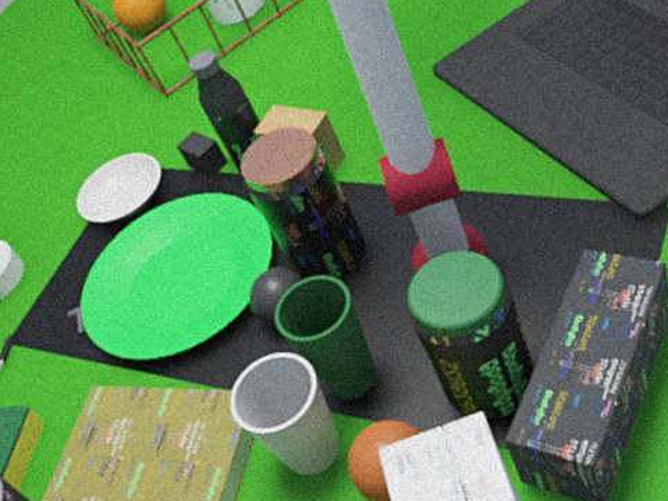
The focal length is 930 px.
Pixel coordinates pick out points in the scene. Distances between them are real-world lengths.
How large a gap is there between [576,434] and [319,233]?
31.4cm

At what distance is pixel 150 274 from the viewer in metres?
1.008

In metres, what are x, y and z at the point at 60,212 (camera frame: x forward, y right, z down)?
(1.142, -0.337, -0.047)

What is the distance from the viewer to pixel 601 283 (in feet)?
2.402

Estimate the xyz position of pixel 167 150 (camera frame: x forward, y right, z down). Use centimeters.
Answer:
(115.1, -20.7, -12.4)

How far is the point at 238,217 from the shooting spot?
1.004 meters

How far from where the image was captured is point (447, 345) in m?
0.686

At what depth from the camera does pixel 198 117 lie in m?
1.176

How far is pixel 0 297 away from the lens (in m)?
1.063

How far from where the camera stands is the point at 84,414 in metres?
0.881

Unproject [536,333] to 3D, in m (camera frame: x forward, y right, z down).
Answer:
(0.804, 0.176, 0.072)

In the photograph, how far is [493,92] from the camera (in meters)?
1.004

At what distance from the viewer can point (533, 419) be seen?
676mm

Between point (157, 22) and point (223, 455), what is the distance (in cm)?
75.5
